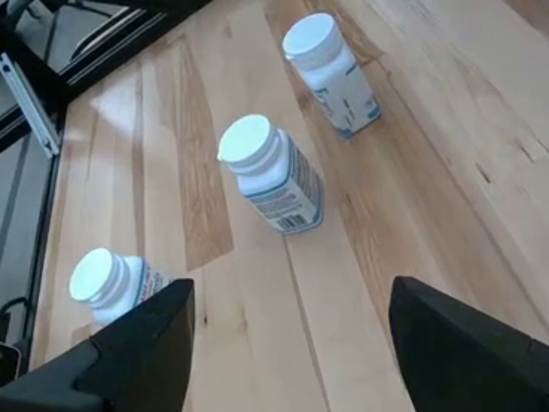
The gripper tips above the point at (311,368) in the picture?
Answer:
Yes.
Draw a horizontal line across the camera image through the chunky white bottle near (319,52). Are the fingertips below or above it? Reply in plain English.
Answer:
In the camera image, the fingertips are below the chunky white bottle near (319,52).
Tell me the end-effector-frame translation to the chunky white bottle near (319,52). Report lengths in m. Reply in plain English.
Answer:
Should be 0.038 m right, 0.047 m up and 0.253 m forward.
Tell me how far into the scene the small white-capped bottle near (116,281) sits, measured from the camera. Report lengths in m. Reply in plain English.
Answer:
Maybe 0.326 m.
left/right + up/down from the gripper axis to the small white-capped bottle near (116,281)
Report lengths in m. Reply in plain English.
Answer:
In the gripper frame, pointing the fingers straight at the small white-capped bottle near (116,281) calls for a shift of 0.100 m left and 0.098 m down.
